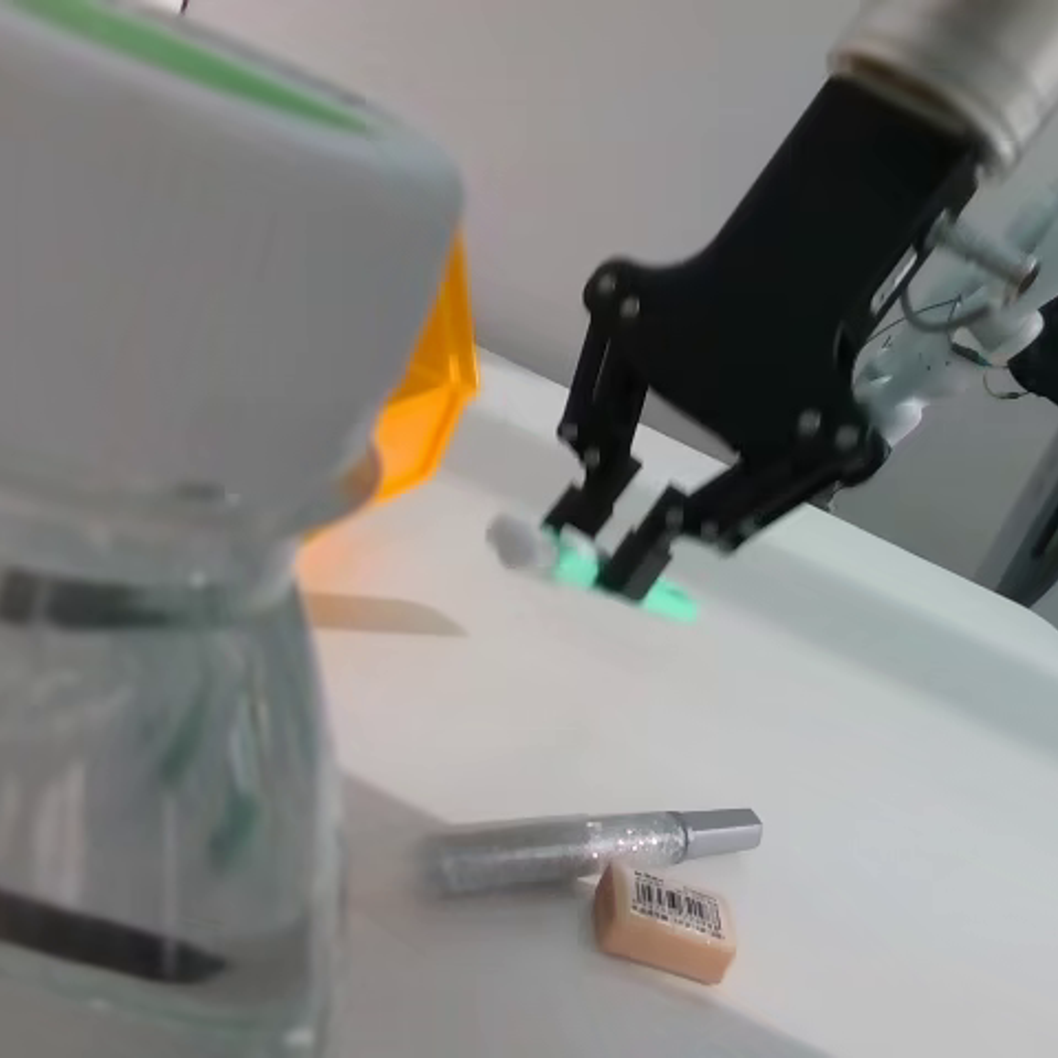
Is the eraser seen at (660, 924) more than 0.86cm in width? yes
